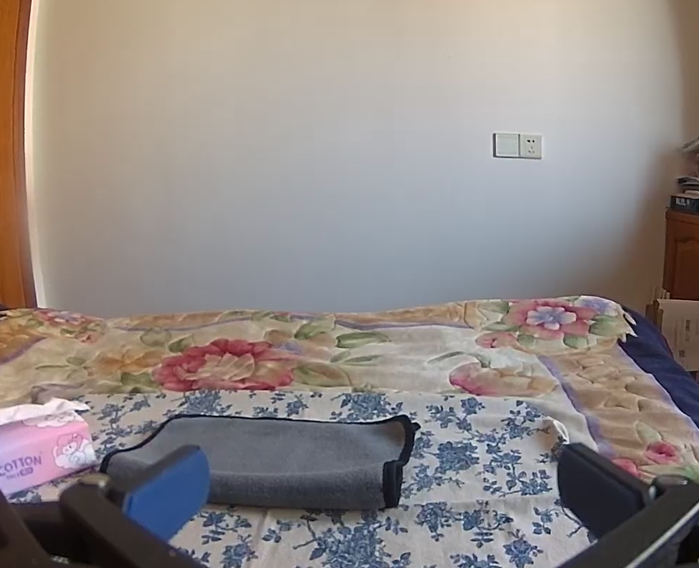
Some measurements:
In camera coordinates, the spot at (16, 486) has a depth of 1.4 feet.
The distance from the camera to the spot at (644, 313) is 5.7 feet.
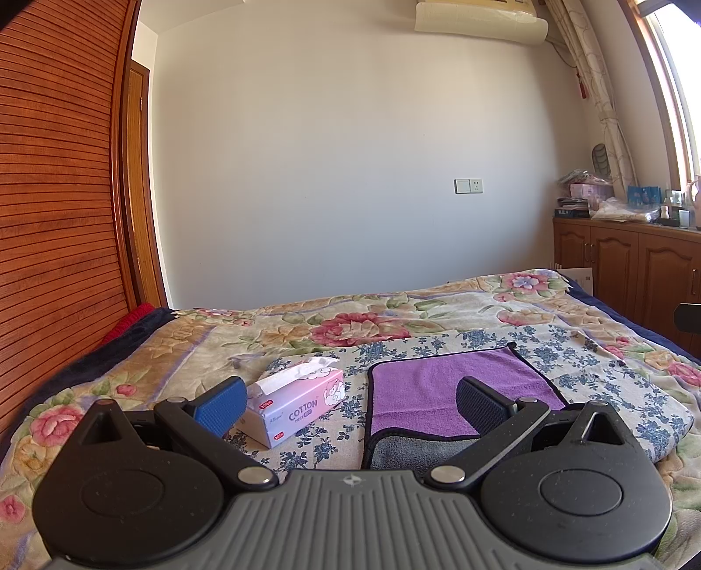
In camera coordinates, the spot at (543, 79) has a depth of 4.8 feet.
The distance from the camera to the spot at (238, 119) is 5.2 feet.
